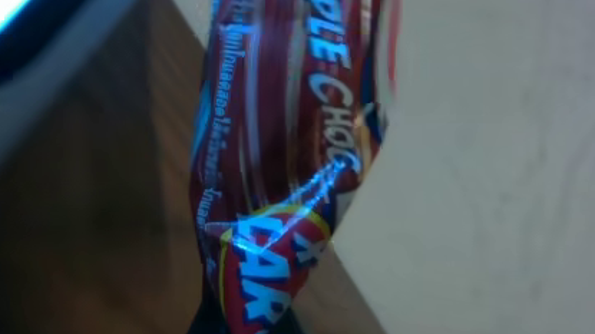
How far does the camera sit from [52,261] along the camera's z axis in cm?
14.3

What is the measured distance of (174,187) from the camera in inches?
7.84

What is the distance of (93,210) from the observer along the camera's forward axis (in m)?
0.158

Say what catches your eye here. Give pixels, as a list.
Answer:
- red chocolate bar wrapper (284, 112)

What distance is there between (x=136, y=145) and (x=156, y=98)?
0.022m

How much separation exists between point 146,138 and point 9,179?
0.203 feet

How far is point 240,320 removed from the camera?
0.074 meters

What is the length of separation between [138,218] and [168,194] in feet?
0.066

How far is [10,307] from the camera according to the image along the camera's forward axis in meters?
0.130

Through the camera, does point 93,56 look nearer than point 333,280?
Yes

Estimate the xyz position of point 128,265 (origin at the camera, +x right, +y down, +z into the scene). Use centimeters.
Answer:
(-6.7, 3.9, 17.8)

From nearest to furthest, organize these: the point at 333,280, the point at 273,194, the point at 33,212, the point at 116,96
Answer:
1. the point at 273,194
2. the point at 33,212
3. the point at 116,96
4. the point at 333,280

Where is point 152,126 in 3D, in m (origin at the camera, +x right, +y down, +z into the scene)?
(-0.060, -0.017, 0.186)

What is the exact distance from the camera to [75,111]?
0.147 m

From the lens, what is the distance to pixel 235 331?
7.6 cm

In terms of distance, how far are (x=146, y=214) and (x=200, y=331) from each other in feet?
0.388

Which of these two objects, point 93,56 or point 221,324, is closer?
point 221,324

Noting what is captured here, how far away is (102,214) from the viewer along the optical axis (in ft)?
0.537
